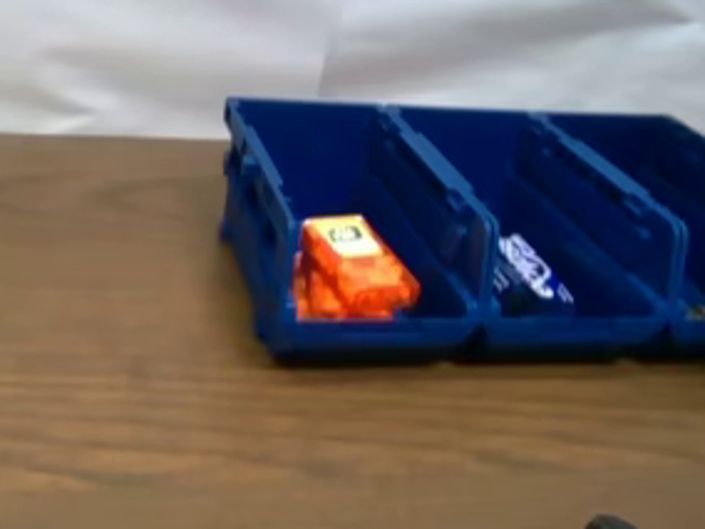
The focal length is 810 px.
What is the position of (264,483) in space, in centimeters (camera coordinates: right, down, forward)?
(-3.7, 9.1, 33.5)

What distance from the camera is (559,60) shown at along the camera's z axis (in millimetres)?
672

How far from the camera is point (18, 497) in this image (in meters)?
0.295

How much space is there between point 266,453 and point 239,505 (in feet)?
0.108

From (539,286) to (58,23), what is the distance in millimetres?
355

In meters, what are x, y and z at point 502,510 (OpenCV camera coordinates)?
(0.059, 0.102, 0.354)

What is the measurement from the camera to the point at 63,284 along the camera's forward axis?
0.421 metres

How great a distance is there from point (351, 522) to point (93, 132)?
37.6 cm

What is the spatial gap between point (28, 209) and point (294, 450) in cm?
24.7

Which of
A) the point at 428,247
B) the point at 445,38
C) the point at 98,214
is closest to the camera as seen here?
the point at 428,247

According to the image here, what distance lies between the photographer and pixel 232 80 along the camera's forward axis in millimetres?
592

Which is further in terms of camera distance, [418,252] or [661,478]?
[418,252]

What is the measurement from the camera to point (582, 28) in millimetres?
662

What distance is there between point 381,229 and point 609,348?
0.440 ft

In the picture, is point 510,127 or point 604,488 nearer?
point 604,488

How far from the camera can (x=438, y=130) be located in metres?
0.528

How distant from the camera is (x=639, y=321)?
44.0cm

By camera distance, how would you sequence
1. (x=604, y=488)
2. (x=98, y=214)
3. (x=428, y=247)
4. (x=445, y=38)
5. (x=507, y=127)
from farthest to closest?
(x=445, y=38) > (x=507, y=127) > (x=98, y=214) > (x=428, y=247) > (x=604, y=488)

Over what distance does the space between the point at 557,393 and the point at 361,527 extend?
0.147 meters

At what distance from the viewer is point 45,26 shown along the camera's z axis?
20.74 inches

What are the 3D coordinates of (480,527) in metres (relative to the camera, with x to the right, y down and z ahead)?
(0.049, 0.106, 0.343)

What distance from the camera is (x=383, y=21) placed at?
605 millimetres
